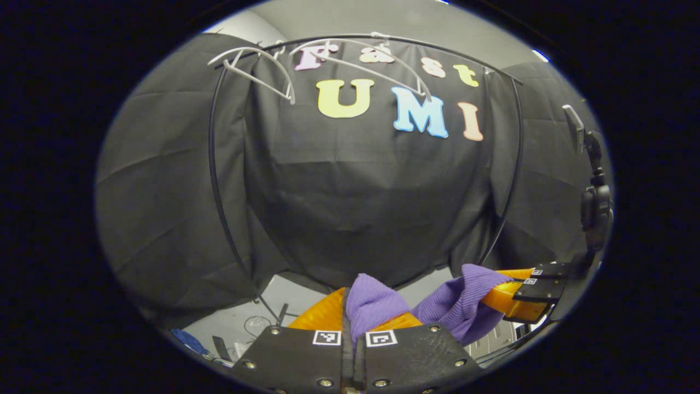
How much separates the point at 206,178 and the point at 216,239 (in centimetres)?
37.6

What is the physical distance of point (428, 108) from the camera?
2.405ft

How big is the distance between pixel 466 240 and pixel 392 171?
2.204 feet

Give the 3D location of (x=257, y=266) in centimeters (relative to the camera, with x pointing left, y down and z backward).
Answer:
(55.2, 46.1, -87.5)

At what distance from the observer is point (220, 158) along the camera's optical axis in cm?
75.7

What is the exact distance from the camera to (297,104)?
2.591ft

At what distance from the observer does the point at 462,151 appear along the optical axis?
2.476 ft

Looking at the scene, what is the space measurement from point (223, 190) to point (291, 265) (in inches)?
25.69

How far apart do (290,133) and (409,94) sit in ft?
2.209

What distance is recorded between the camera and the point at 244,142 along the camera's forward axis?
873mm

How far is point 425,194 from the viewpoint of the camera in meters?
0.763

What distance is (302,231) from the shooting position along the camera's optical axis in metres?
0.869

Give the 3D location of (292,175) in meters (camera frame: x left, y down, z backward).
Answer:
(0.284, -0.130, -0.825)

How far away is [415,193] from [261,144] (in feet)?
2.803

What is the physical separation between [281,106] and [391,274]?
1.257 metres

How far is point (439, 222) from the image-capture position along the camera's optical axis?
80.3 centimetres

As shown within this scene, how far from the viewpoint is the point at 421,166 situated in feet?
2.473

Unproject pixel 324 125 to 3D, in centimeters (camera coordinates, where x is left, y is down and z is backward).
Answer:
(12.6, -40.8, -78.2)
